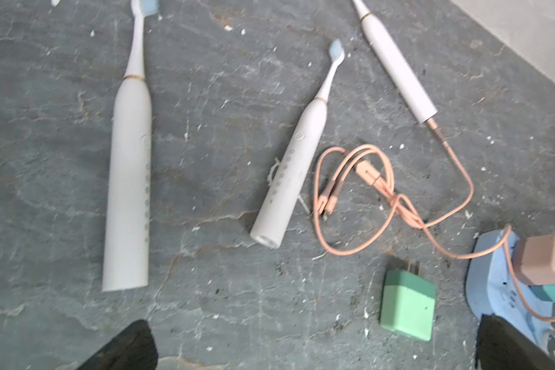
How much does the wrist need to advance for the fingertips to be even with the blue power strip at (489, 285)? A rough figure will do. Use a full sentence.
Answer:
Depth-wise, along the approach, the blue power strip at (489, 285) lies in front of the fingers by 7 in.
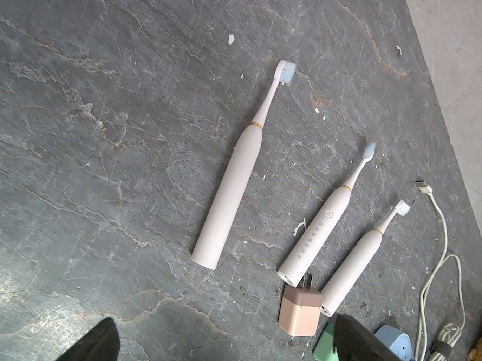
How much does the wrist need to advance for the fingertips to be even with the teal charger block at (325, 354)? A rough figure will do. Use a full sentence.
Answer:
Depth-wise, along the approach, the teal charger block at (325, 354) lies in front of the fingers by 5 in.
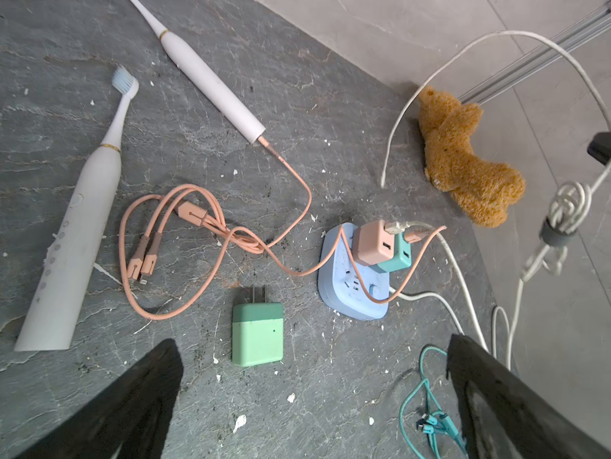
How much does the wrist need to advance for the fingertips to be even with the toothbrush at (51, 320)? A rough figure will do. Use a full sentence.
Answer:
Depth-wise, along the approach, the toothbrush at (51, 320) lies in front of the fingers by 2 in.
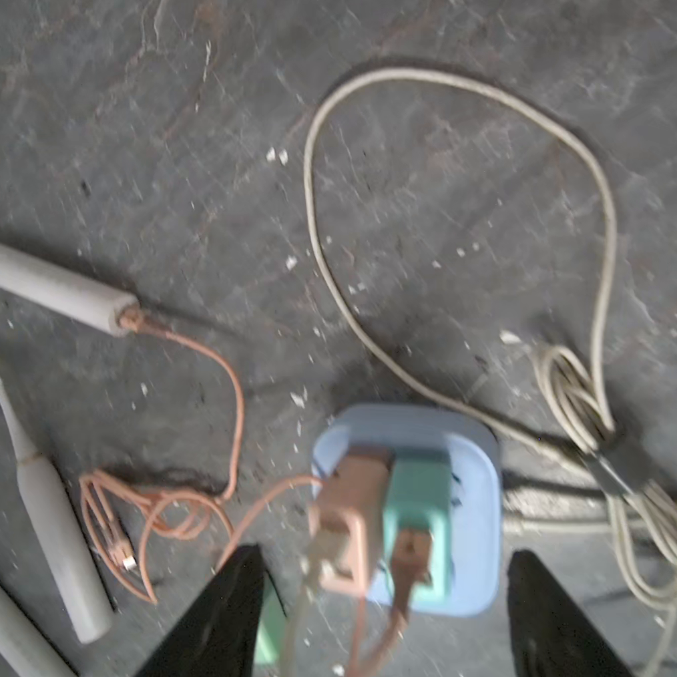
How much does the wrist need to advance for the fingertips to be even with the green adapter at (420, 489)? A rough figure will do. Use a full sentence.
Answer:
Depth-wise, along the approach, the green adapter at (420, 489) lies in front of the fingers by 3 in.
